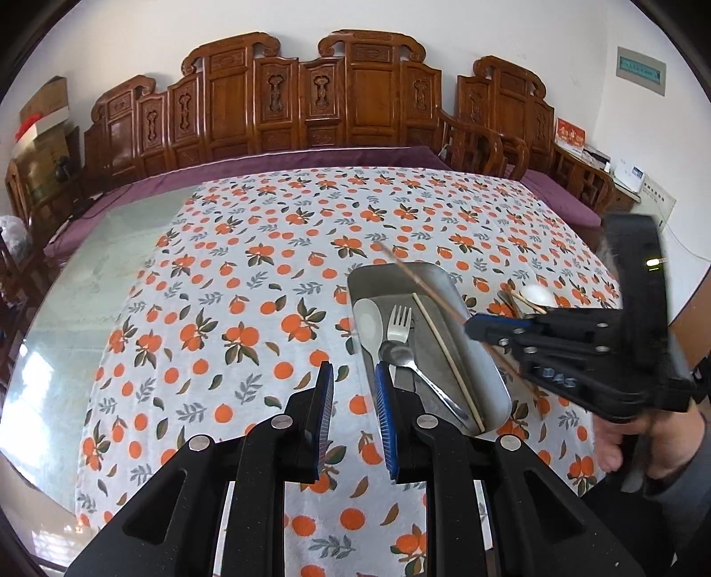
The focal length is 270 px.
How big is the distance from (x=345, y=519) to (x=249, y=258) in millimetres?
375

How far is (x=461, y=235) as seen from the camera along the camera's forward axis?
47.1cm

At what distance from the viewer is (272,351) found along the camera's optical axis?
0.964 feet

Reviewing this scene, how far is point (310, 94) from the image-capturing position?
1.01 m

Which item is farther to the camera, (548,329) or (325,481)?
(325,481)

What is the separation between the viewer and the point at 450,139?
107.0cm

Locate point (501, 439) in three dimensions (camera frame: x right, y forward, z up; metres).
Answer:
(0.046, 0.070, -0.044)

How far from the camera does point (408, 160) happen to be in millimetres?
1058

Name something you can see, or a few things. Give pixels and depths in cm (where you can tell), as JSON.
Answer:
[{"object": "metal tray", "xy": [484, 354], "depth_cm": 25.5}, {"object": "pale spoon", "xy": [369, 324], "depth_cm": 30.4}, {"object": "light chopstick", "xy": [449, 357], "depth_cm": 29.0}, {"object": "purple cushion", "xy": [289, 155], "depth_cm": 108.1}, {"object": "tablecloth", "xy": [266, 311], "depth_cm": 33.2}, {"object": "glass table", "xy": [89, 274]}]

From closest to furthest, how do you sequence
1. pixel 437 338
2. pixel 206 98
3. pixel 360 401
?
pixel 360 401 < pixel 437 338 < pixel 206 98

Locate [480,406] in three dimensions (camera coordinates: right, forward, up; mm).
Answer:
(132, 252, -111)

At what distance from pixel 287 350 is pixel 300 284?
10.5cm

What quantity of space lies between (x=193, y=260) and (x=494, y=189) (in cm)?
75.4

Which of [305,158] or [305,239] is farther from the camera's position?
[305,158]

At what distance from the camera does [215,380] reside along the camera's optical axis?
26.4cm

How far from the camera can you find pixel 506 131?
1.15 metres

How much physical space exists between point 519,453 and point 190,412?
29.1cm

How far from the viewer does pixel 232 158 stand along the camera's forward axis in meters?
1.12
